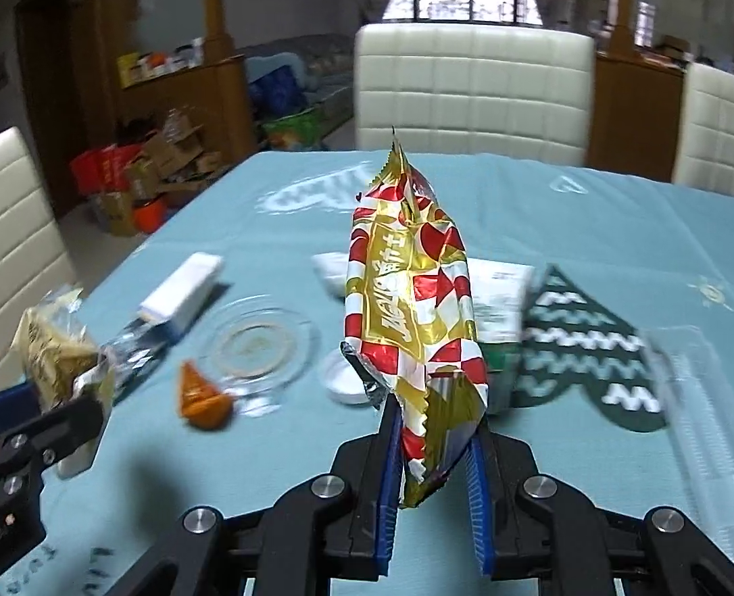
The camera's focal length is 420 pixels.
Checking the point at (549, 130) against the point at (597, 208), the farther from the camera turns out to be the point at (549, 130).
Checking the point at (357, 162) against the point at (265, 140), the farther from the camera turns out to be the point at (265, 140).
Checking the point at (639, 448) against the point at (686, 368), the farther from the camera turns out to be the point at (686, 368).
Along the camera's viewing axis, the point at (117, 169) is 2065 millimeters out.
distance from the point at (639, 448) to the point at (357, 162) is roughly 494 millimeters
